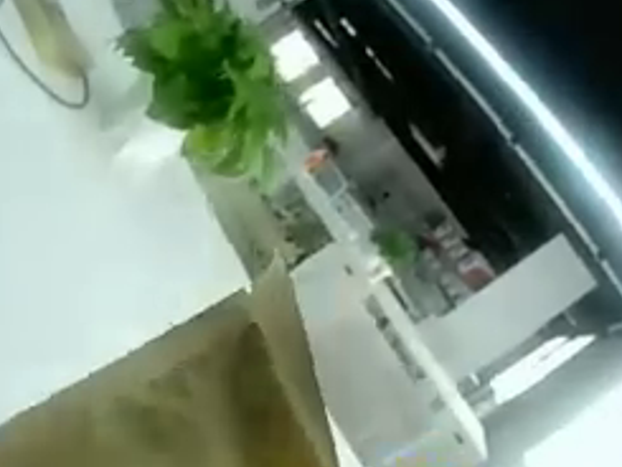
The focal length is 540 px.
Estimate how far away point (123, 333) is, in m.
0.544
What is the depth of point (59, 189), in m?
0.592
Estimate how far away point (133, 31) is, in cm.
78.3
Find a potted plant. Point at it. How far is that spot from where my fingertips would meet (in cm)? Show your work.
Where the fingertips would meet: at (405, 440), depth ≈ 12.8 cm
Potted plant: at (209, 62), depth ≈ 76.5 cm
Ahead = object depth - fingertip depth = 76.5 - 12.8 = 63.7 cm
Right of the fingertips ≈ -23.9 cm
Down from the fingertips ≈ -29.4 cm
Straight-line distance = sqrt(ahead^2 + right^2 + down^2) = sqrt(63.7^2 + (-23.9)^2 + (-29.4)^2) = 74.1 cm
